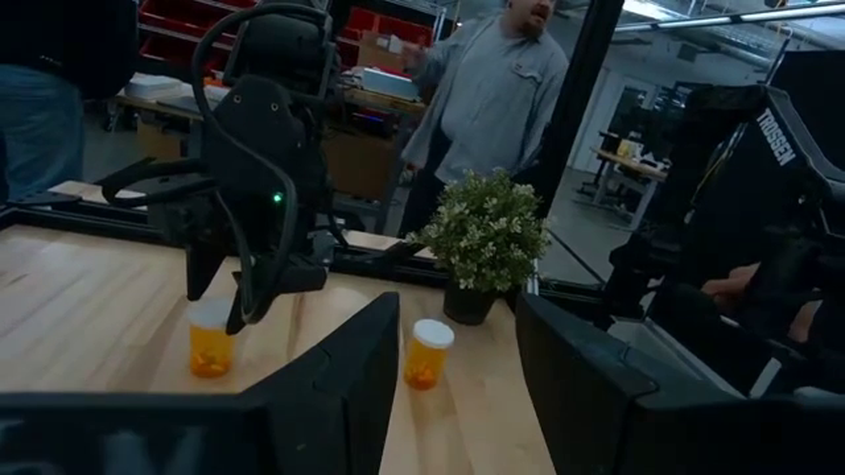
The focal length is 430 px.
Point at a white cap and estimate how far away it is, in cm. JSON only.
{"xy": [432, 331], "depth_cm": 47.2}
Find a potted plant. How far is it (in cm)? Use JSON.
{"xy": [482, 236], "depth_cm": 52.6}
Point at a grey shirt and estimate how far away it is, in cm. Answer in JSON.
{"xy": [489, 116], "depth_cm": 146.4}
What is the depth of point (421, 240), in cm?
58.7
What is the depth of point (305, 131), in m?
0.337
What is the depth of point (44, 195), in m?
0.631
